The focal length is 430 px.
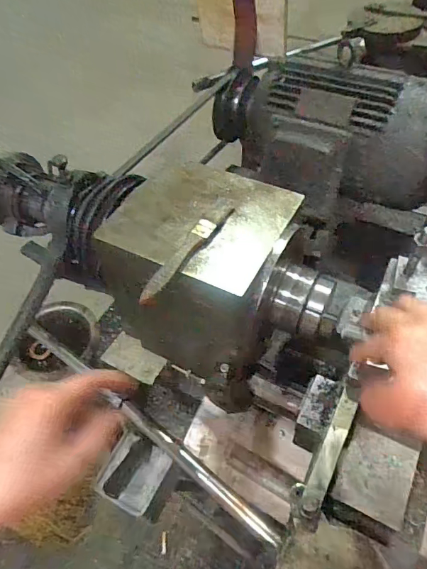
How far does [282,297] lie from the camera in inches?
17.49

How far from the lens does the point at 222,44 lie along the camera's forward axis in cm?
95.8

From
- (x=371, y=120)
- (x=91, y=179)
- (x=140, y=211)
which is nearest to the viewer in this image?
(x=140, y=211)

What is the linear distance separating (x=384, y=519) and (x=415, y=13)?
47.08 inches

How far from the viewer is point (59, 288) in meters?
0.742

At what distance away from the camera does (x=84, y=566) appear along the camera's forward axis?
112.4cm

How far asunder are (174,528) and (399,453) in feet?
3.077

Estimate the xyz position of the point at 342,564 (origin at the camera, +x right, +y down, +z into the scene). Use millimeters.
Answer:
(108, 235, 363)

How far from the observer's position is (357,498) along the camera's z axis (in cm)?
40.4

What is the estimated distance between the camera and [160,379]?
661 millimetres

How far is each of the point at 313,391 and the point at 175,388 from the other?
23.7cm

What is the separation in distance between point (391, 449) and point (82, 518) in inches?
40.80

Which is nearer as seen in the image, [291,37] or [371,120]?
[371,120]

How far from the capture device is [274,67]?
27.62 inches

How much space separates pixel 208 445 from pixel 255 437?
0.217 feet

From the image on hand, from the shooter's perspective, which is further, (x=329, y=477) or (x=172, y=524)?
(x=172, y=524)

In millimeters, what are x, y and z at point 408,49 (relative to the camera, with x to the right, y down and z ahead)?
(475, -571, 1051)

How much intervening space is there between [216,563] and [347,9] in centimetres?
147.3

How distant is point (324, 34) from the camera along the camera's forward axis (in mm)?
1151

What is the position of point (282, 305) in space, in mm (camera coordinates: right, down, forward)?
(71, 22, 446)

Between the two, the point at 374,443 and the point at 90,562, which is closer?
the point at 374,443

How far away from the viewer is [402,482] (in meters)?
0.409

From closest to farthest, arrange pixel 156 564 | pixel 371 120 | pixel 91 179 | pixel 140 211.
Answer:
pixel 140 211
pixel 91 179
pixel 371 120
pixel 156 564
